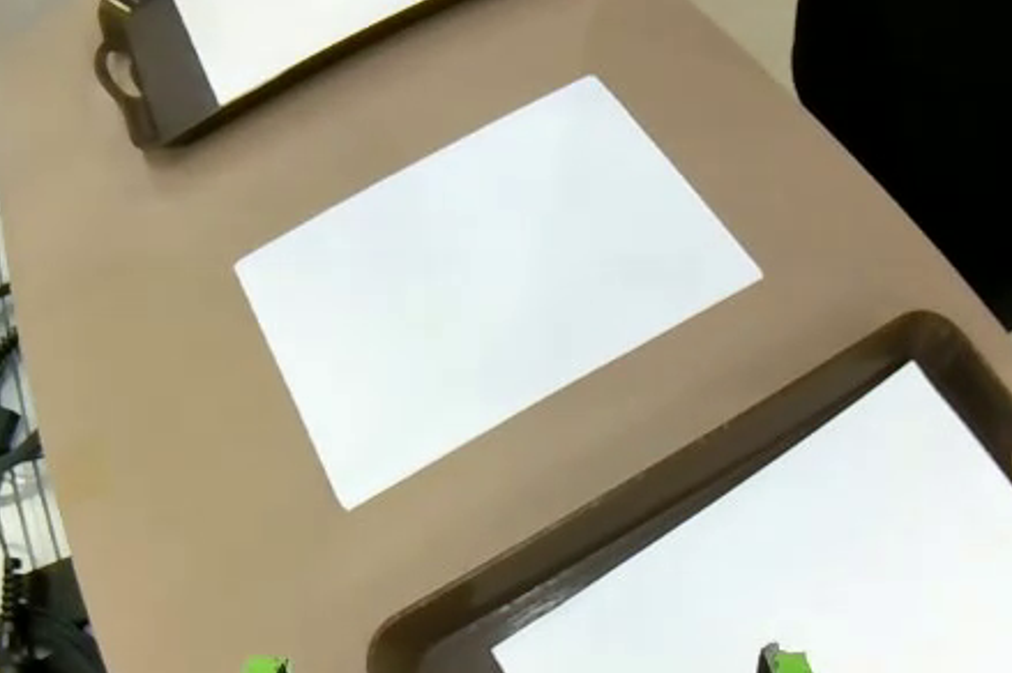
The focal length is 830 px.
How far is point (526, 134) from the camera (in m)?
0.57
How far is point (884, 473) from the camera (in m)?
0.44
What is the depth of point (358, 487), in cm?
48.7
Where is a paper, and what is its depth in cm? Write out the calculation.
Location: (503, 268)
Opposite edges: (289, 388), (675, 170)
Apparent size = sqrt((675 - 289)**2 + (388 - 170)**2) = 443 px
Physical size ~ 29.3 cm
Distance = focal length * physical size / apparent size = 830 * 29.3 / 443 = 54.9 cm
